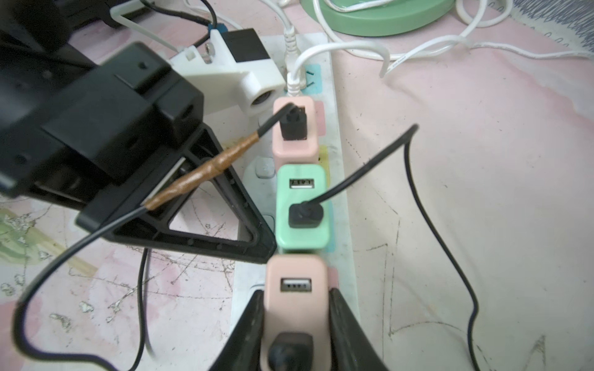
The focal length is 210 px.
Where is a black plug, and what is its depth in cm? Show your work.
Location: (289, 350)
Edge pixels: (268, 351), (313, 351)
Apparent size = 313 - 268 = 45 px
Physical size ≈ 1.5 cm
Depth = focal length · physical size / apparent size = 210 · 1.5 / 45 = 7.0 cm
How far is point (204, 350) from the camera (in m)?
0.14
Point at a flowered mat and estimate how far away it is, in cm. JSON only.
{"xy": [482, 193], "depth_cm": 17.6}
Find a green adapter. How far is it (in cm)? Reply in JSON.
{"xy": [302, 237], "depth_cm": 9.0}
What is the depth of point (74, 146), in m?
0.07
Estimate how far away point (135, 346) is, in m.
0.15
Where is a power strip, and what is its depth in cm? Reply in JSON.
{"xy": [343, 263], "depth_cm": 13.1}
